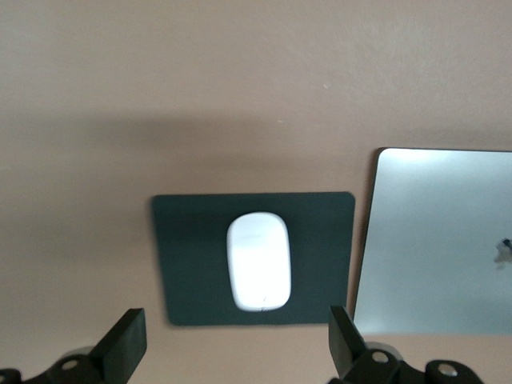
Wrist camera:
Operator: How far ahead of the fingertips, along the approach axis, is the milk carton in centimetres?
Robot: There isn't a milk carton in this view.
